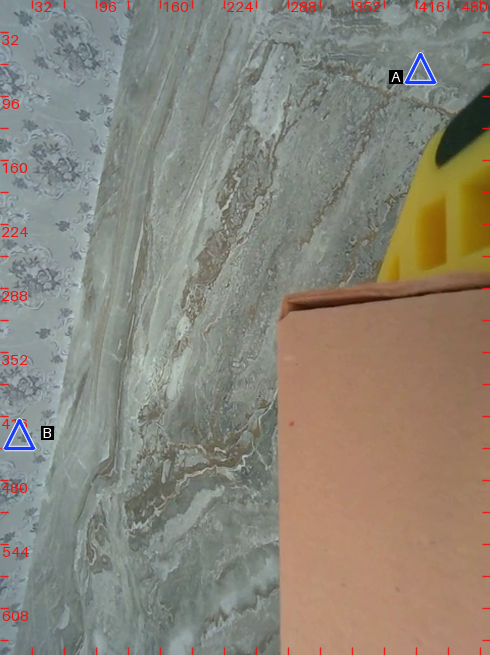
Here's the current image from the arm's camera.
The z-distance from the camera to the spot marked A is 161mm.
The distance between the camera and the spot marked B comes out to 427mm.
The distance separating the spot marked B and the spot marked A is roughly 469mm.
